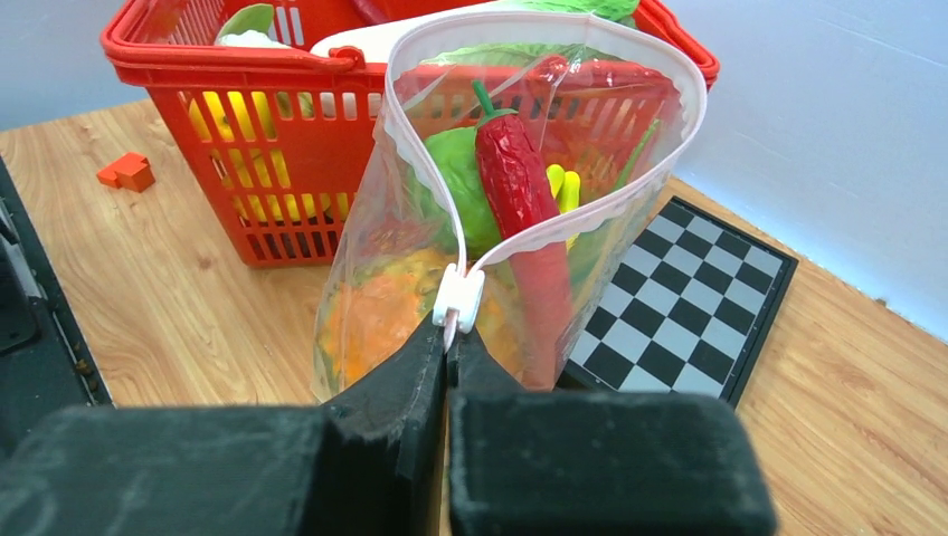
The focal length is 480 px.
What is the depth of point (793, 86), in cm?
56.2
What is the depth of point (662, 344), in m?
0.441
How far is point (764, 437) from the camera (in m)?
0.432
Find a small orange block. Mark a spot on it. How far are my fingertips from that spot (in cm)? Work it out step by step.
Where the fingertips would meet: at (449, 323), depth ≈ 14.9 cm
Small orange block: at (126, 173), depth ≈ 53.2 cm
Ahead = object depth − fingertip depth = 53.2 − 14.9 = 38.3 cm
Right of the fingertips ≈ -37.8 cm
Down from the fingertips ≈ -12.1 cm
Straight-line distance = √(ahead² + right² + down²) = √(38.3² + (-37.8)² + (-12.1)²) = 55.2 cm
